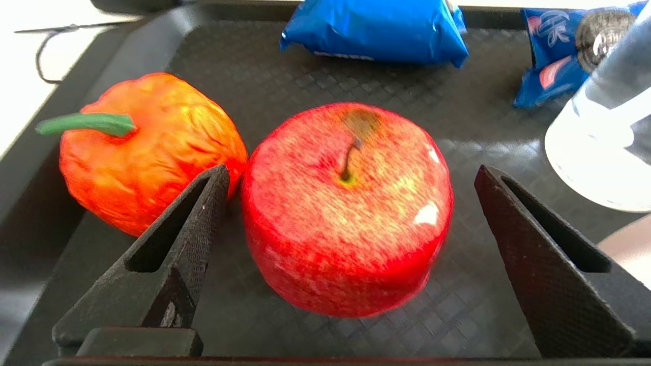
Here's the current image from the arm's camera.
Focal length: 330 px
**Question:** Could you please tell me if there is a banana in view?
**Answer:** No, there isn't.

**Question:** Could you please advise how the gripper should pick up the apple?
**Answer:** Gently, around its sides.

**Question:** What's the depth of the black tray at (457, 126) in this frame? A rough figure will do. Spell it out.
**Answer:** Twenty centimetres

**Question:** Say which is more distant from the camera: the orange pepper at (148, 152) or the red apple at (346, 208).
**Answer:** The orange pepper

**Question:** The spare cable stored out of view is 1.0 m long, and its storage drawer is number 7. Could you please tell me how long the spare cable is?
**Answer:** 1.0 m

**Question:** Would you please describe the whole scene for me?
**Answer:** A shiny red apple sits between two dark gripper fingers on a black textured tray. To its left is a wrinkled orange pumpkin-like or pepper-like item with a green stem. Blue packets lie at the back, and a clear and white object stands on the right.

